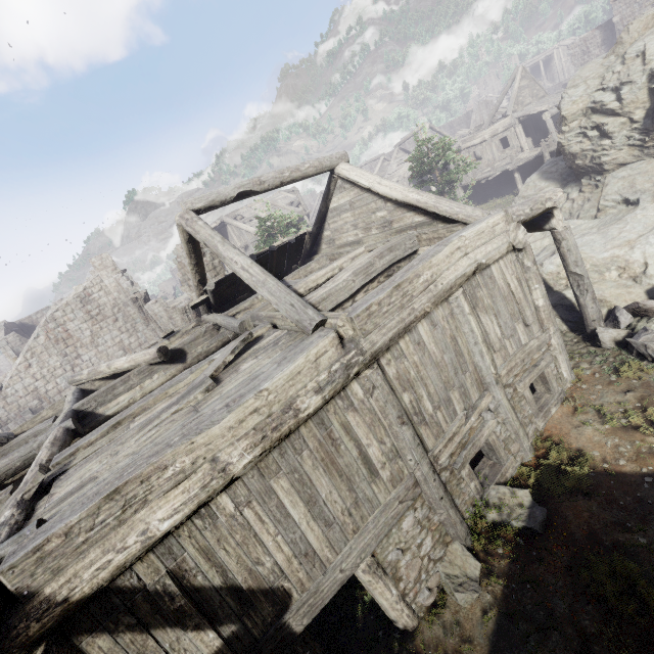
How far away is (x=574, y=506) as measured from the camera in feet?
20.0

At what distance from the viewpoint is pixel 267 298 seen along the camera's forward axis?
5945 millimetres

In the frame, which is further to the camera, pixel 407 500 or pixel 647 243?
pixel 647 243

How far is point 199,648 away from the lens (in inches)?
155

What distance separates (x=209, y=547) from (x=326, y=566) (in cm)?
184

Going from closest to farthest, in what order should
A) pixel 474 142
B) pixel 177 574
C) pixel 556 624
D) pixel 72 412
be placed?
pixel 177 574 < pixel 556 624 < pixel 72 412 < pixel 474 142

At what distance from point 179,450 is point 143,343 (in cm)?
2469

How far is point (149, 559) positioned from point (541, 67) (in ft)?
283

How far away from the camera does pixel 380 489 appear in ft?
17.5

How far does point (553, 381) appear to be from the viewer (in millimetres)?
7895

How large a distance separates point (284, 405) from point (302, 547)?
2089 mm

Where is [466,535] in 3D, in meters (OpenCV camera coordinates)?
(2.65, 3.96, 6.20)

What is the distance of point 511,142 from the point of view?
1043 inches

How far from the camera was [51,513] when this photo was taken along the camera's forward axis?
391cm

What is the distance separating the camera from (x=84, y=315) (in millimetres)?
23078

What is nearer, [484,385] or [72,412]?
[484,385]

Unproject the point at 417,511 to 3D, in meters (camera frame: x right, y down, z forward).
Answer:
(1.58, 3.22, 5.71)

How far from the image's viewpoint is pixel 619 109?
11.6 metres

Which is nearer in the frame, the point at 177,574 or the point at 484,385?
the point at 177,574

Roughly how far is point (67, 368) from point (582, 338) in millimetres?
28748

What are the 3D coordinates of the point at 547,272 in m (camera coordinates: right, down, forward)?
(7.24, -1.80, 10.76)

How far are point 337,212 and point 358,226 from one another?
3.31 ft

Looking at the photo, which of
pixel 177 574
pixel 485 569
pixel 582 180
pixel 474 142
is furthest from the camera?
pixel 474 142
